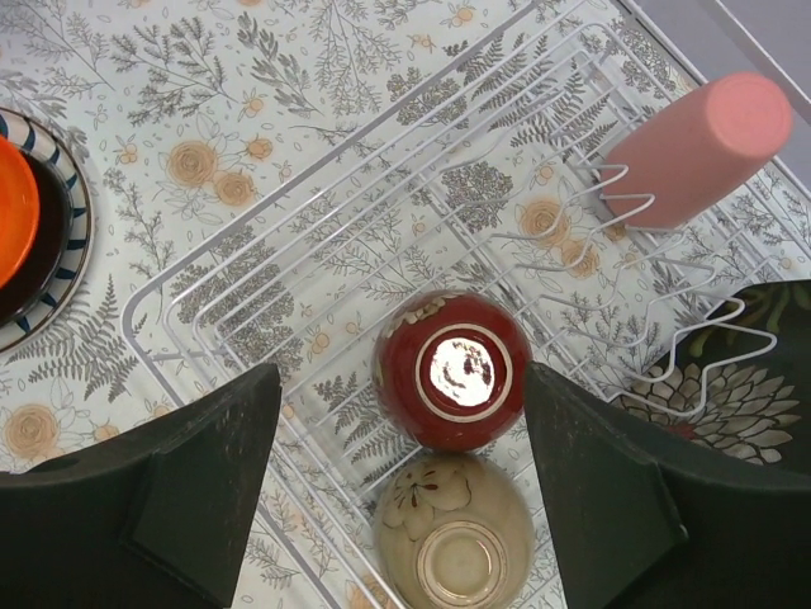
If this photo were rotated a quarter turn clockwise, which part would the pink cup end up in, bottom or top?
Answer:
Bottom
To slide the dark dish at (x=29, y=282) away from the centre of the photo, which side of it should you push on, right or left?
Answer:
Right
